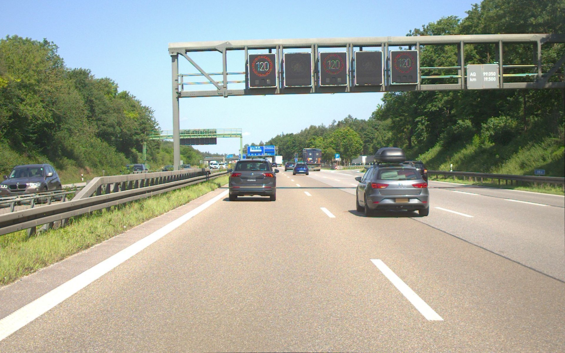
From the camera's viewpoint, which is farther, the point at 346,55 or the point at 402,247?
the point at 346,55

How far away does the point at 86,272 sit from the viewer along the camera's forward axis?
44.8ft

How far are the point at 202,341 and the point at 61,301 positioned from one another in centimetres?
279

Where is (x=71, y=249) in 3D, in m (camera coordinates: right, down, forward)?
(-3.17, 1.16, 15.31)

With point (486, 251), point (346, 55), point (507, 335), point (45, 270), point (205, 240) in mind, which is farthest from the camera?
point (346, 55)

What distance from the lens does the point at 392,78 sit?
53.8 m

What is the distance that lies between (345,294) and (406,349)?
3.30 m

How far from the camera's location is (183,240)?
18851 millimetres

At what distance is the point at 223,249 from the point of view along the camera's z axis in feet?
56.6

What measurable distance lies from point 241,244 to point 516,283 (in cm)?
687

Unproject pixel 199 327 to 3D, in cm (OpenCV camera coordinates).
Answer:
(-73, 140, 916)

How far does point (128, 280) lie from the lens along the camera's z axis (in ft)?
41.8

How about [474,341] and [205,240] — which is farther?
[205,240]

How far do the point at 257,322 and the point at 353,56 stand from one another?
45209 millimetres

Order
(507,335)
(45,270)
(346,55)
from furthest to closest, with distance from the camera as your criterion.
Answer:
1. (346,55)
2. (45,270)
3. (507,335)

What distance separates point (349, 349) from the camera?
319 inches

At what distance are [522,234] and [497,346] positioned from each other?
1261cm

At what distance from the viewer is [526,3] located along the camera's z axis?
238ft

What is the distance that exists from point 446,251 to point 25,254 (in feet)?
22.8

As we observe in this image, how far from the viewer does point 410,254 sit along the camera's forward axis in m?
16.2

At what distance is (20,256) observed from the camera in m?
13.1

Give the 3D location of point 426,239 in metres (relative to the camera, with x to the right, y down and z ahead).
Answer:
(2.75, 1.26, 19.03)
